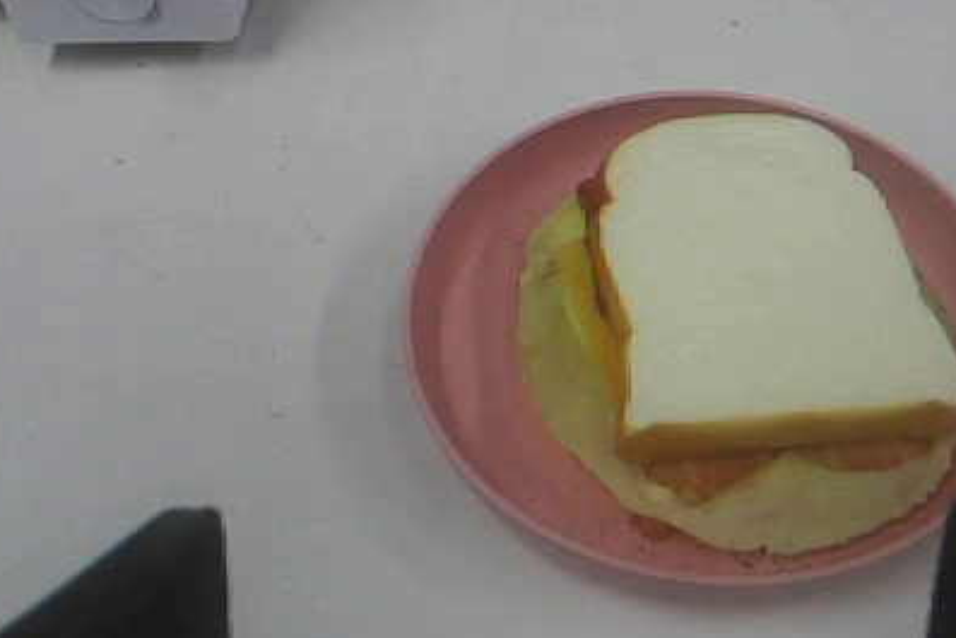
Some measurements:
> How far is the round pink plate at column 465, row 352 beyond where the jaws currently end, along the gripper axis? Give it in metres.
0.284 meters
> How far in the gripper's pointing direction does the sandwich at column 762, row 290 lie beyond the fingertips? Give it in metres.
0.256 meters
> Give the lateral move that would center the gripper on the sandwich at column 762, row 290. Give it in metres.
right by 0.063 meters
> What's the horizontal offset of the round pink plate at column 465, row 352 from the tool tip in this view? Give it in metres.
left by 0.034 meters
